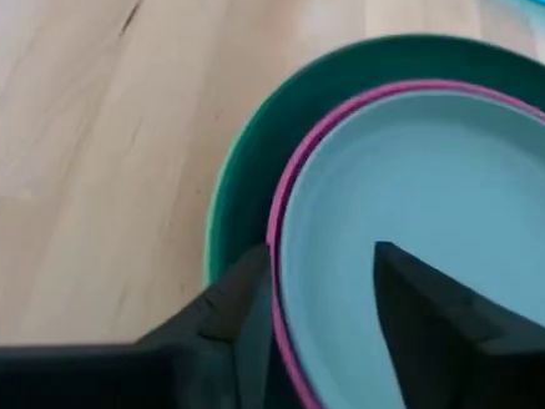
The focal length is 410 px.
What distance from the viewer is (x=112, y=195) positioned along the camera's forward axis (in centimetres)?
18.6

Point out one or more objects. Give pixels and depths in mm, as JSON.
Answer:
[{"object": "grey-teal plate", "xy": [468, 213], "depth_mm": 201}]

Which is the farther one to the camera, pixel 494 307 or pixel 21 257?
pixel 21 257

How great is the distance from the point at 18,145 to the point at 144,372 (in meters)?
0.188

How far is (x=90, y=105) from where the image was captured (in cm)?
20.1

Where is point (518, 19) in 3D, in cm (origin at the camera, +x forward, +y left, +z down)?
(30.5, -18.9, -14.3)

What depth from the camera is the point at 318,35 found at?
253 mm

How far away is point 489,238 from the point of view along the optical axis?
0.200 m

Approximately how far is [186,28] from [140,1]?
3.1 cm

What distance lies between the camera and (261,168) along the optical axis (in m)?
0.165

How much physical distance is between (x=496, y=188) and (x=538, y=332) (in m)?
0.164

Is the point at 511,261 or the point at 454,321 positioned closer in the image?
the point at 454,321

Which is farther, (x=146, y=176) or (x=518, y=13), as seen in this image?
(x=518, y=13)

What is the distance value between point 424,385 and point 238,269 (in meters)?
0.043

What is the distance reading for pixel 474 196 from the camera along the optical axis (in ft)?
0.667

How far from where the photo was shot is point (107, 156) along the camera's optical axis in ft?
0.633

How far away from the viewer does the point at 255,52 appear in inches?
9.30

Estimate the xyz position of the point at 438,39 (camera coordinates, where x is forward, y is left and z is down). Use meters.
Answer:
(0.197, -0.082, -0.081)
